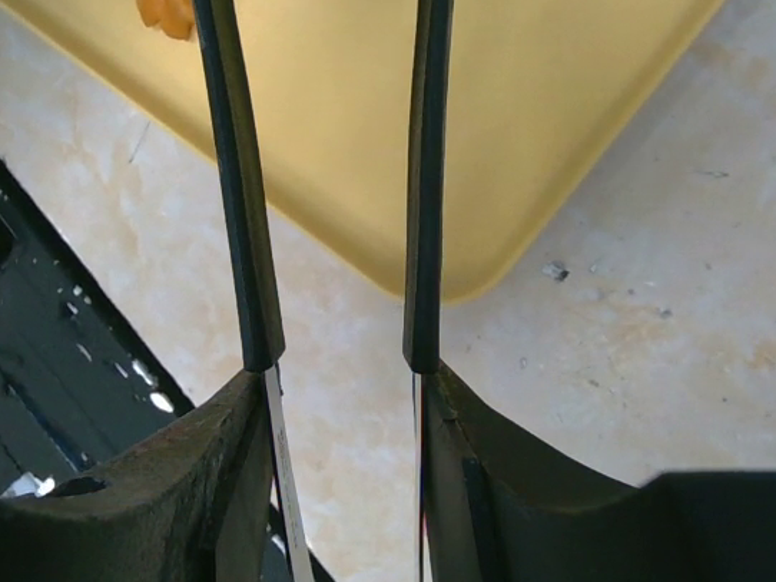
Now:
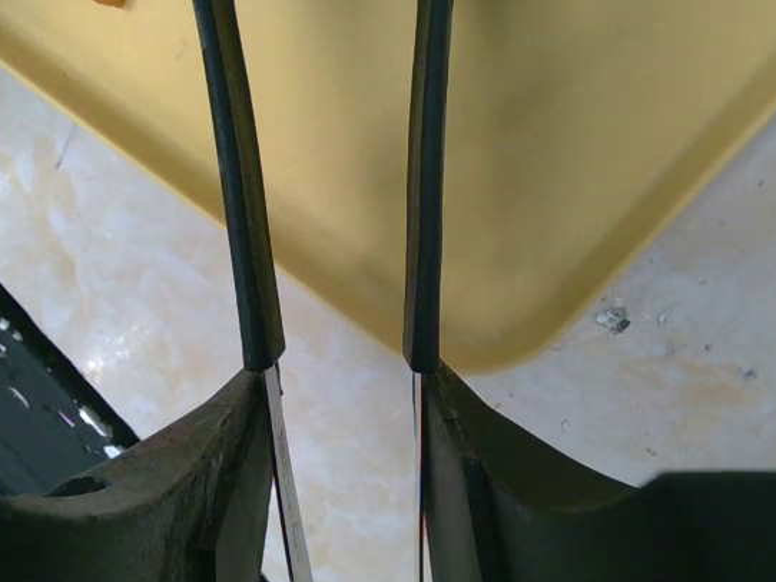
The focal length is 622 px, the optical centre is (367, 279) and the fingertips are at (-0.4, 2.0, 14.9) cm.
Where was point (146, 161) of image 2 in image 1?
[199, 149]
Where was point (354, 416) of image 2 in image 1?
[355, 360]
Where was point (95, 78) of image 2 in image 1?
[165, 91]
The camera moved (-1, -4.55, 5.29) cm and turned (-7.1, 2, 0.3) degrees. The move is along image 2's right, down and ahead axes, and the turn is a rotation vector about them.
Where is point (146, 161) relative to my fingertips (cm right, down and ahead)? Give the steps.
Match in image 1: (199, 149)
Lens distortion: small
With the camera's turn undone = (199, 149) rotated by (7.1, -2, -0.3) degrees = (168, 65)
Shift in y = 65 - 161 = -96 px
Pixels from centre = 65 - 279 = -214 px
Depth = (focal length · move down - pixels from centre · move ahead) / shift = (622 · (-4.55) - (-214) · 5.29) / (-96) = (-2830.1 - (-1132.06)) / (-96) = -1698.04 / (-96) = 17.7 cm
Right of the camera = (x - centre x) · depth / focal length = (146 - 367) · 17.7 / 622 = -6.3 cm
Down from the camera = (y - centre y) · depth / focal length = (161 - 279) · 17.7 / 622 = -3.4 cm
From the fingertips = (right, down, depth) - fingertips = (-6.3, -3.4, 17.7) - (-0.4, 2.0, 14.9) = (-5.9, -5.4, 2.8) cm
Would closing now pinch that exact spot? no
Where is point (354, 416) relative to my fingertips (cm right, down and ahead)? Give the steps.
Match in image 1: (355, 360)
Lens distortion: small
With the camera's turn undone = (355, 360) rotated by (7.1, -2, -0.3) degrees = (334, 283)
Shift in y = 283 - 416 = -133 px
Pixels from centre = 283 - 279 = 4 px
Depth = (focal length · move down - pixels from centre · move ahead) / shift = (622 · (-4.55) - 4 · 5.29) / (-133) = (-2830.1 - 21.16) / (-133) = -2851.26 / (-133) = 21.4 cm
Right of the camera = (x - centre x) · depth / focal length = (354 - 367) · 21.4 / 622 = -0.4 cm
Down from the camera = (y - centre y) · depth / focal length = (416 - 279) · 21.4 / 622 = 4.7 cm
From the fingertips = (right, down, depth) - fingertips = (-0.4, 4.7, 21.4) - (-0.4, 2.0, 14.9) = (0.0, 2.7, 6.5) cm
Would closing now pinch that exact spot? no
